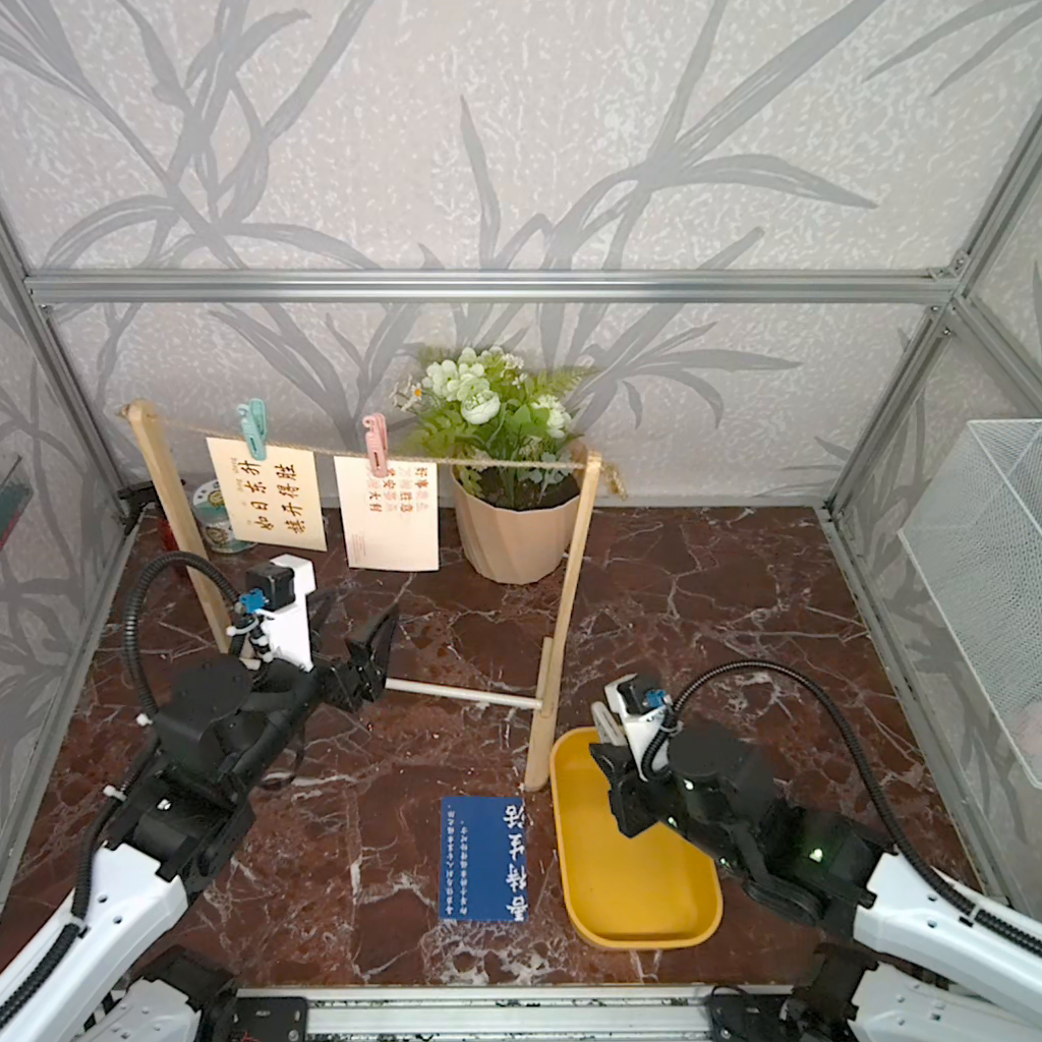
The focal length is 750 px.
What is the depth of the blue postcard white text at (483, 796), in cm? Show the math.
Actual size ≈ 10.2 cm
Opposite edges: (441, 796), (525, 797)
Size in pixels = √((525 − 441)² + (797 − 796)²) = 84 px
Depth = focal length × actual size ÷ size in pixels = 750 × 10.2 ÷ 84 = 91.1 cm
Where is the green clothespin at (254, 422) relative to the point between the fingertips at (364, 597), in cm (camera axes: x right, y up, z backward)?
-9.0, 15.4, 5.2
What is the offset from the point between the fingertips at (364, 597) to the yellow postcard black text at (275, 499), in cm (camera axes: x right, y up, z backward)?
-9.2, 9.6, -3.3
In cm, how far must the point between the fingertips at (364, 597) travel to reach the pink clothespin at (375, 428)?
16.3
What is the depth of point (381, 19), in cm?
76.3
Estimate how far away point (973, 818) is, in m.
0.942
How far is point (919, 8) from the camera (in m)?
0.758
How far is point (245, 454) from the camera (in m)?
0.693
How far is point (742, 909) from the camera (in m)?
0.838
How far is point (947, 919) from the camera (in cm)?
50.0
